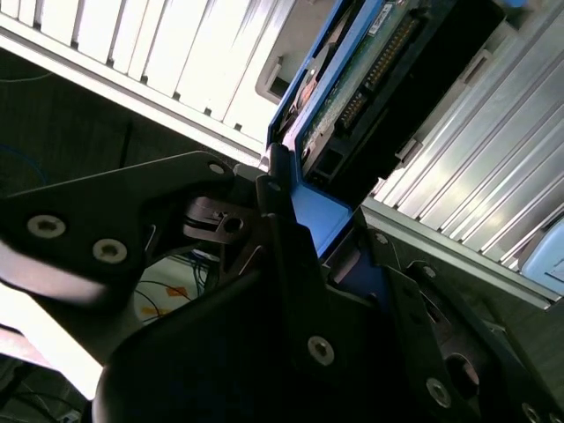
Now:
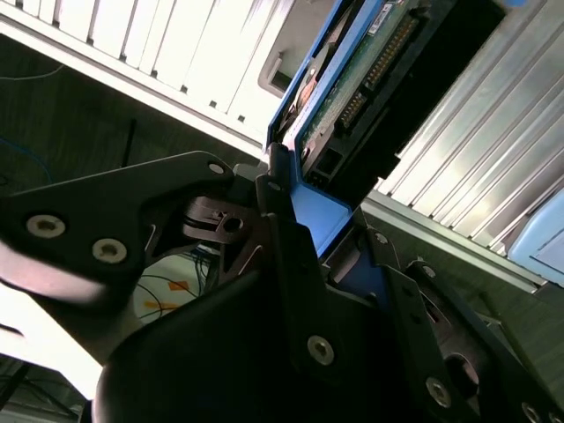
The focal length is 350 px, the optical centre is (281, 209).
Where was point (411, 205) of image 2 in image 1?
[418, 218]
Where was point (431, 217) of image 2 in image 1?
[439, 230]
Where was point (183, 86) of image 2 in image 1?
[176, 93]
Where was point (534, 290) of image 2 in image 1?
[547, 306]
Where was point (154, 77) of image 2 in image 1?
[144, 83]
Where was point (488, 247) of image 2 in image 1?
[500, 262]
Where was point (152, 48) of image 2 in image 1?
[142, 52]
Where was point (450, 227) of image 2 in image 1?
[460, 241]
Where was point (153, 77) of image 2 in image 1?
[143, 84]
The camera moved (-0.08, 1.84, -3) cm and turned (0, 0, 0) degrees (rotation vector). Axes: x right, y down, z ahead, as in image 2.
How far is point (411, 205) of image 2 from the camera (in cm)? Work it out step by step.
Same point in image 1: (418, 218)
Lens distortion: small
With the camera's turn undone = (418, 218) rotated by (0, 0, 0) degrees = (418, 218)
Disparity in y = 218 - 205 = 13 px
Pixels from centre = 218 - 209 = 9 px
Depth = (focal length × move down - pixels from centre × move ahead) / disparity = (350 × 1.84 - 9 × (-3)) / 13 = (644 - (-27)) / 13 = 671 / 13 = 51.6 cm
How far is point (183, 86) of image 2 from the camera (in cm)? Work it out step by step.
Same point in image 1: (176, 93)
Lens distortion: small
With the camera's turn undone = (176, 93) rotated by (0, 0, 0) degrees = (176, 93)
Disparity in x = 176 - 183 = -7 px, too small to triangulate
Estimated depth ≈ 44.0 cm
